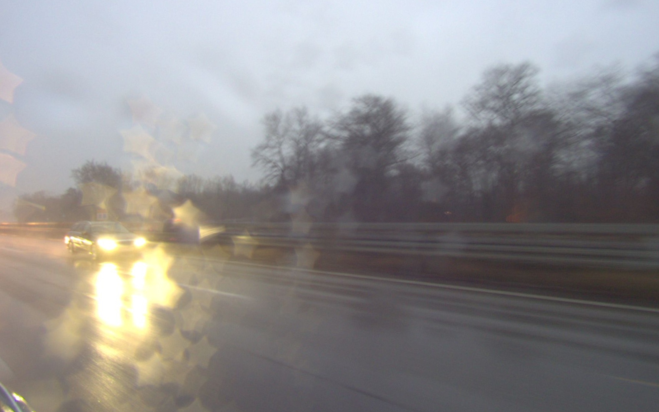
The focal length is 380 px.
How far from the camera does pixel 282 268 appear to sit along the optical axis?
11.7 m

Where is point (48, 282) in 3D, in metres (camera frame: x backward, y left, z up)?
(-9.48, 7.08, -1.87)

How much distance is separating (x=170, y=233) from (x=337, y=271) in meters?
11.9

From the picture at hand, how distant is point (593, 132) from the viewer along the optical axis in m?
27.8

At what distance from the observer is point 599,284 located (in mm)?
7319

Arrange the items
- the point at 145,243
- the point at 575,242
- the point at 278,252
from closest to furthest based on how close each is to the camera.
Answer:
the point at 575,242 < the point at 278,252 < the point at 145,243

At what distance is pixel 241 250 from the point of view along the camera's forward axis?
48.5ft

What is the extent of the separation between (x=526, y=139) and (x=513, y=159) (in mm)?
21482

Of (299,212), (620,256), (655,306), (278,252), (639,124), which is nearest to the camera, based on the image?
(655,306)

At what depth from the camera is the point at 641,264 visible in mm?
7361

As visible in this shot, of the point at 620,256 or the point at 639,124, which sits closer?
the point at 620,256

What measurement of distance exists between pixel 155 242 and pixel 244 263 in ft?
32.2

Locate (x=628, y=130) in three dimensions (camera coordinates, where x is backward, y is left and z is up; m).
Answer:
(-29.47, -22.34, 5.50)

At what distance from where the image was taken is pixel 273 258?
1316 centimetres

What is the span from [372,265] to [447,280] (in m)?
2.24

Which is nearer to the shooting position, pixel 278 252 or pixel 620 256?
pixel 620 256

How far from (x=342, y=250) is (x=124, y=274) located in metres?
6.44

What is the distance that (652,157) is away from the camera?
94.4 feet

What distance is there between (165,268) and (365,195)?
39937mm

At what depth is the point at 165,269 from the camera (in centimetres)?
1190

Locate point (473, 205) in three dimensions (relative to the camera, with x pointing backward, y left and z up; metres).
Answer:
(-9.61, -3.56, 0.01)

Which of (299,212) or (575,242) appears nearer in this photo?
(575,242)

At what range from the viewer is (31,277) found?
1033 cm
